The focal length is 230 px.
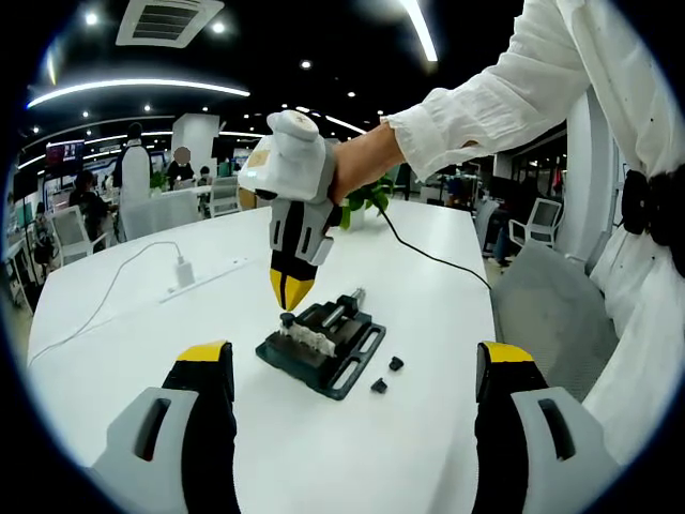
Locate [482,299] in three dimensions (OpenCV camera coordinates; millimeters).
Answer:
(295, 112, 438)

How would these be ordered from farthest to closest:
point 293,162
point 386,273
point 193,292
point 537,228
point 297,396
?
point 537,228, point 386,273, point 193,292, point 297,396, point 293,162

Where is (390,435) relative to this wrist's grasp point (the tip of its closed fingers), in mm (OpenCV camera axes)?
(37, 131, 55)

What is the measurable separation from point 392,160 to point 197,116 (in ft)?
21.117

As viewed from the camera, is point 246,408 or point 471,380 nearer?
point 246,408

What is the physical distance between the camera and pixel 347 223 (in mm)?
832

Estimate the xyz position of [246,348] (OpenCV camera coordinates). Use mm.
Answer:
(-147, 140, 273)

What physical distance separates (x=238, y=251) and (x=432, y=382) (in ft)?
1.976

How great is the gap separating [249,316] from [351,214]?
0.587 m

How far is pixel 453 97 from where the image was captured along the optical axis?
0.584 ft

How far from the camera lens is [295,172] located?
0.565 feet

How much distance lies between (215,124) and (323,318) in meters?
6.505

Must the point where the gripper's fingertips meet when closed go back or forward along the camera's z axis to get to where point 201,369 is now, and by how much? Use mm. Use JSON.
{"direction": "back", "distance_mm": 51}

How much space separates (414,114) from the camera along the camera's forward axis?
19.7 centimetres

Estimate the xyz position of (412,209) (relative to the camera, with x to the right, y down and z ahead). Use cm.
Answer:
(42.6, -27.6, 150.2)

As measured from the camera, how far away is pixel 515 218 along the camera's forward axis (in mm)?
2073

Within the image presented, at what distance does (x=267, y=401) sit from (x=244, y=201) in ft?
16.075

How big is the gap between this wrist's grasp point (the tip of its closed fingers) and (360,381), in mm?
164

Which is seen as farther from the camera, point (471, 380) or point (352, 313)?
point (352, 313)

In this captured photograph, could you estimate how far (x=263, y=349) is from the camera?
0.883 ft

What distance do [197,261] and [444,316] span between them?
61.4 cm

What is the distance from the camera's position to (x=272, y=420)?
17.6 centimetres

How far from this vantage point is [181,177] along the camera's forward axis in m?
3.015

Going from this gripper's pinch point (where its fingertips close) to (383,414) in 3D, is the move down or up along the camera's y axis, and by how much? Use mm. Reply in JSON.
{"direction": "down", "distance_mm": 121}

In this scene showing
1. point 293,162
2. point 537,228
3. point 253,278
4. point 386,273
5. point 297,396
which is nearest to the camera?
point 293,162

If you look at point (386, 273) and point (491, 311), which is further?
point (386, 273)

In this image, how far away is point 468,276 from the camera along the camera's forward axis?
54.8 cm
